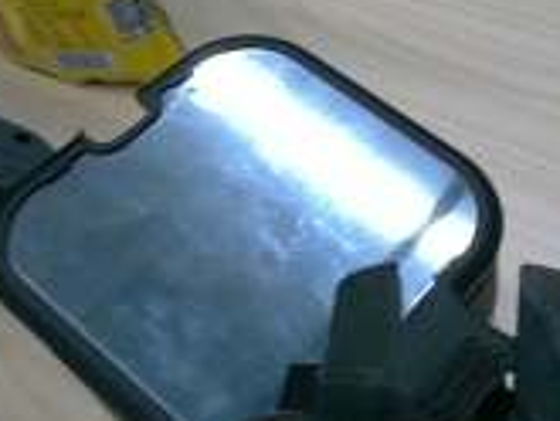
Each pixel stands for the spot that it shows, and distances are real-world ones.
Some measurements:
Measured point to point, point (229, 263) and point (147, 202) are 2.1 centimeters apart.
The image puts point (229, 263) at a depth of 13.8 centimeters.
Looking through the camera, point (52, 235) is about 14.2 centimeters away.
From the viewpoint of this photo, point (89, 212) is 14.5 centimeters away.
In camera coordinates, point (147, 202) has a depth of 14.6 centimeters.
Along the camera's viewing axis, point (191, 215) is 14.4 centimeters out.
